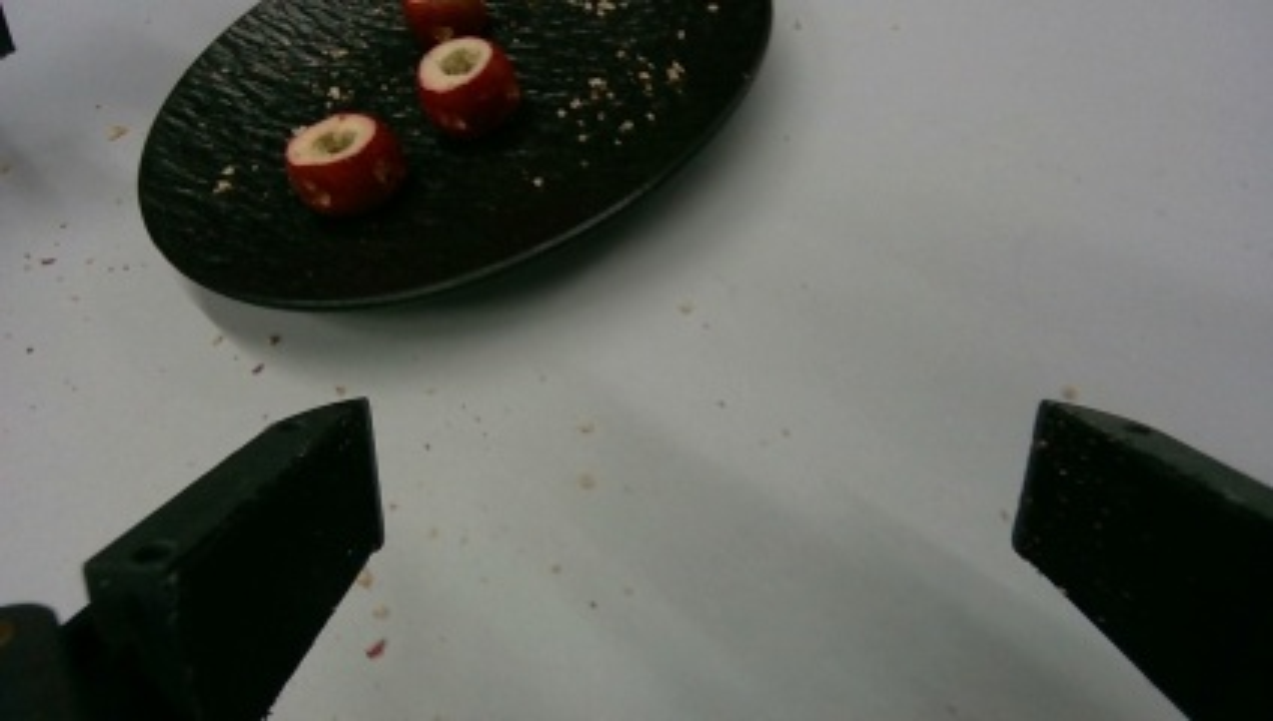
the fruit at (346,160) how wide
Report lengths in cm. 3.2 centimetres
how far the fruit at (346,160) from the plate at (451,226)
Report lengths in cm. 3.3 centimetres
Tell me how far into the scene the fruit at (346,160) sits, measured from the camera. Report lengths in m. 0.176 metres
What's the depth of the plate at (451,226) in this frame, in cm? 17.8 centimetres
